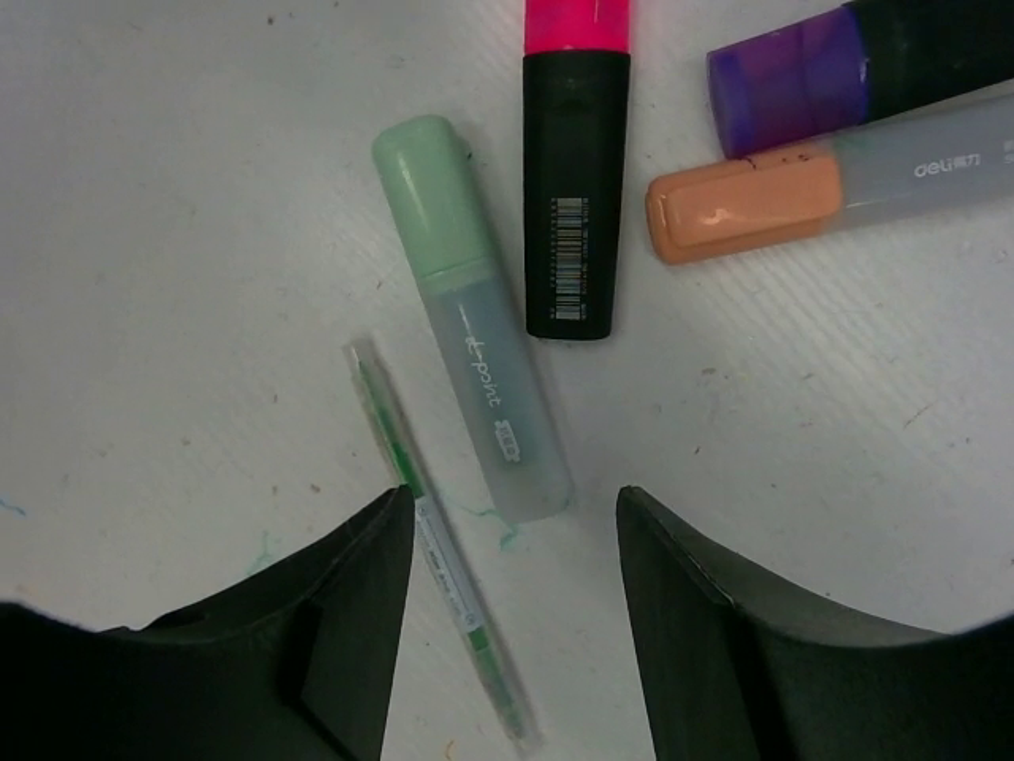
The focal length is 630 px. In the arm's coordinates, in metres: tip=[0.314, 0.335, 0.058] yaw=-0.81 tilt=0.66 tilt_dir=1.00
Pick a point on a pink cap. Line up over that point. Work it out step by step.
Pink cap: at (558, 24)
Where the gripper would land: (535, 427)
Gap right in the picture ≈ 0.006 m
Gap up in the picture ≈ 0.103 m
Picture right, in the arm's axes = (cos(yaw), sin(yaw)) = (cos(-0.81), sin(-0.81)) = (0.689, -0.724)
Picture up, in the arm's axes = (-sin(yaw), cos(yaw)) = (0.724, 0.689)
Move = gap right · picture right + gap up · picture up = 0.006 · (0.689, -0.724) + 0.103 · (0.724, 0.689) = (0.079, 0.067) m
Target = tip + move = (0.314, 0.335) + (0.079, 0.067) = (0.393, 0.402) m
Distance to move = √(0.079² + 0.067²) = 0.104 m
Already lined up (within 0.02 m)? 0.104 ≥ 0.02, so no
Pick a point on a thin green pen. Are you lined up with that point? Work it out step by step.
Thin green pen: at (382, 405)
Where the gripper would land: (535, 427)
Gap right in the picture ≈ -0.050 m
Gap up in the picture ≈ 0.001 m
Picture right, in the arm's axes = (cos(yaw), sin(yaw)) = (cos(-0.81), sin(-0.81)) = (0.689, -0.724)
Picture up, in the arm's axes = (-sin(yaw), cos(yaw)) = (0.724, 0.689)
Move = gap right · picture right + gap up · picture up = -0.050 · (0.689, -0.724) + 0.001 · (0.724, 0.689) = (-0.034, 0.037) m
Target = tip + move = (0.314, 0.335) + (-0.034, 0.037) = (0.280, 0.372) m
Distance to move = √((-0.034)² + 0.037²) = 0.050 m
Lined up (within 0.02 m)? 0.050 ≥ 0.02, so no
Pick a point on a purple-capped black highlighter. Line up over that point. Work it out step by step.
Purple-capped black highlighter: at (864, 62)
Where the gripper would land: (535, 427)
Gap right in the picture ≈ 0.077 m
Gap up in the picture ≈ 0.092 m
Picture right, in the arm's axes = (cos(yaw), sin(yaw)) = (cos(-0.81), sin(-0.81)) = (0.689, -0.724)
Picture up, in the arm's axes = (-sin(yaw), cos(yaw)) = (0.724, 0.689)
Move = gap right · picture right + gap up · picture up = 0.077 · (0.689, -0.724) + 0.092 · (0.724, 0.689) = (0.120, 0.008) m
Target = tip + move = (0.314, 0.335) + (0.120, 0.008) = (0.434, 0.343) m
Distance to move = √(0.120² + 0.008²) = 0.120 m
Already lined up (within 0.02 m)? 0.120 ≥ 0.02, so no
